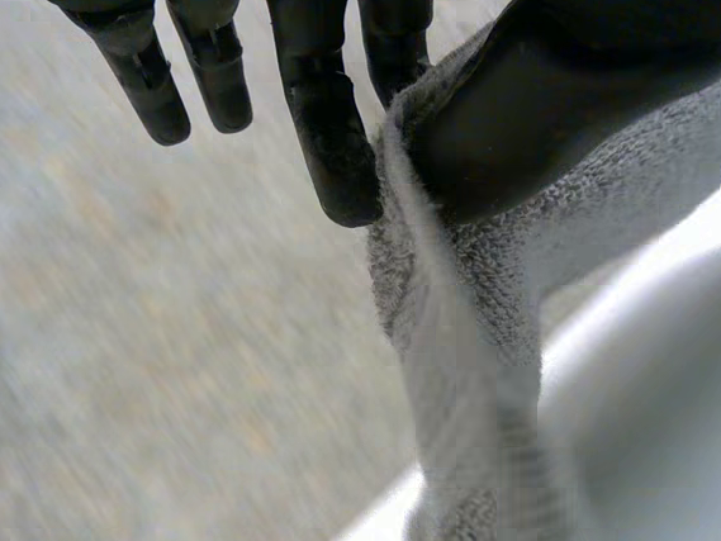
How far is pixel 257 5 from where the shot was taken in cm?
58.5

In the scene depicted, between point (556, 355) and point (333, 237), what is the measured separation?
301mm

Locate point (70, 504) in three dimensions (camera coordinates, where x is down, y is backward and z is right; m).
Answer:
(0.228, -0.488, -0.281)

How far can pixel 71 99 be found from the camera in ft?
1.713

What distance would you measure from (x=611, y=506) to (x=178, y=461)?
1.333ft

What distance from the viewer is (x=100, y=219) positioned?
1.700 ft

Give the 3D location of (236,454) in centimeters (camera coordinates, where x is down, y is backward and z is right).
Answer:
(19.5, -53.1, -13.1)

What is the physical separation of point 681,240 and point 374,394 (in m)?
0.470

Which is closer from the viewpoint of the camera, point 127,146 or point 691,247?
point 127,146

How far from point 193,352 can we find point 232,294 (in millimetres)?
73

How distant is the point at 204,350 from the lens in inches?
20.96

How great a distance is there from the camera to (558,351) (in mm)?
595

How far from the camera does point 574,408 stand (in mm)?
493

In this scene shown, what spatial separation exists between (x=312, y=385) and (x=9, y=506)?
0.303 m

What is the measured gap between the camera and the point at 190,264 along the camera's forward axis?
0.537m

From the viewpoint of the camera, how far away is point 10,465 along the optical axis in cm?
47.9

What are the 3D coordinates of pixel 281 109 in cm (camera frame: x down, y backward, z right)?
(-18.7, -57.8, -9.1)

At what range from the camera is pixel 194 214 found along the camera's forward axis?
1.781 feet

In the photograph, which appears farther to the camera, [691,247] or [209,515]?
[691,247]

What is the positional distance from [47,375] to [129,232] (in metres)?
0.160
